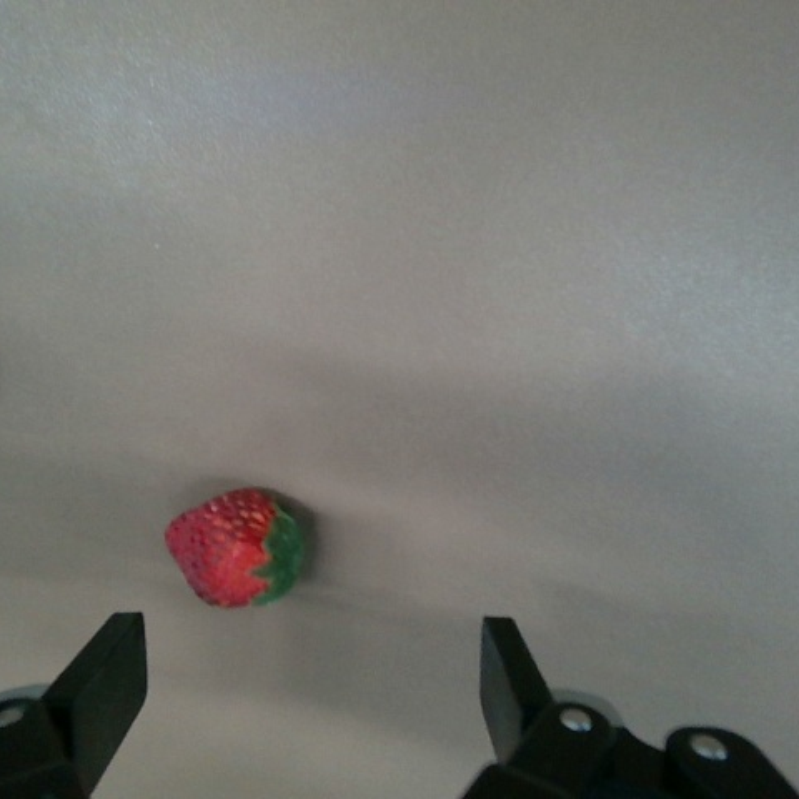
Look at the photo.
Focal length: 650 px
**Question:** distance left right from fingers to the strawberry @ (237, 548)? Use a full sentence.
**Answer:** For the fingers to line up with the strawberry @ (237, 548), the hand should shift 0.022m left.

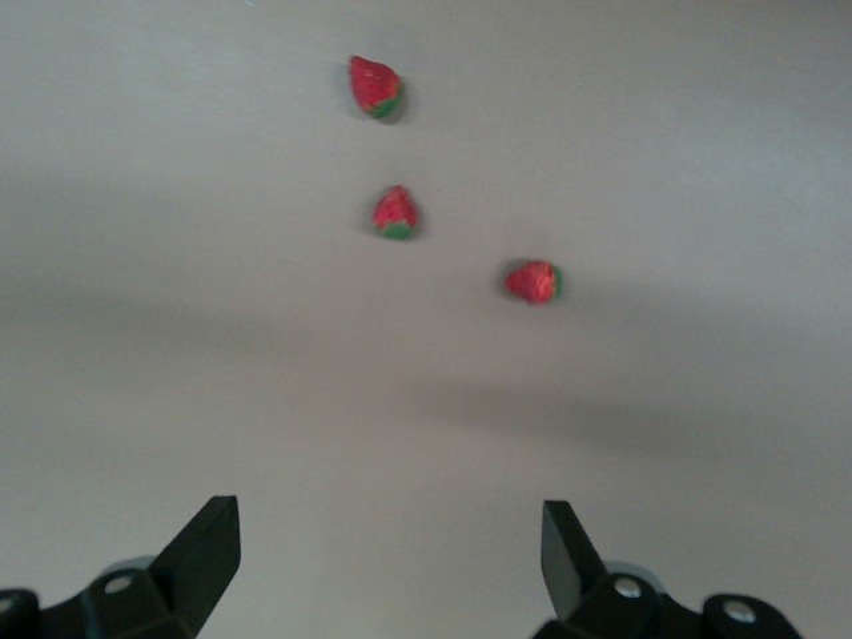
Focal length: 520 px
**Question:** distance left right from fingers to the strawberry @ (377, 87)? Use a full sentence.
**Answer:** For the fingers to line up with the strawberry @ (377, 87), the hand should shift 0.020m left.

